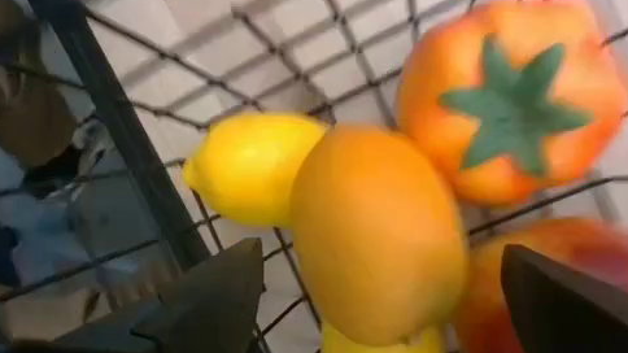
claw alignment to the yellow lemon at <248, 162>:
4.5 cm left; 1.2 cm up.
lateral correction for the green star-shaped stalk at <509, 97>:
4.0 cm right.
forward gripper travel left to the yellow lemon at <248, 162>:
4.2 cm.
the green star-shaped stalk at <509, 97> vert. offset from the gripper axis, wrist cam:
3.5 cm up.
tool tip to the green star-shaped stalk at <509, 97> along axis:
3.8 cm.
